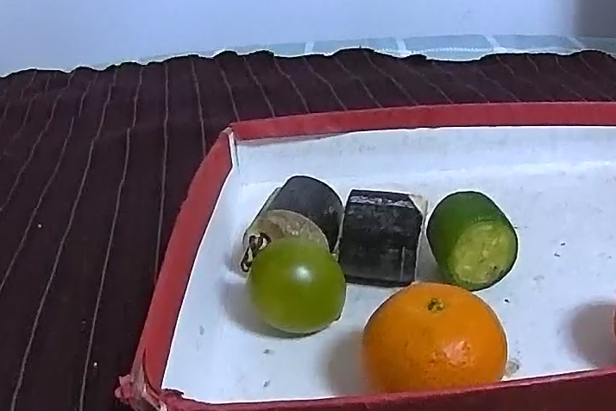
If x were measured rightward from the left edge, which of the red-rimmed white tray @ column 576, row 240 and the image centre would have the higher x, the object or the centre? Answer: the object
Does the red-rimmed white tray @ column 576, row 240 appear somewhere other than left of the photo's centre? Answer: yes
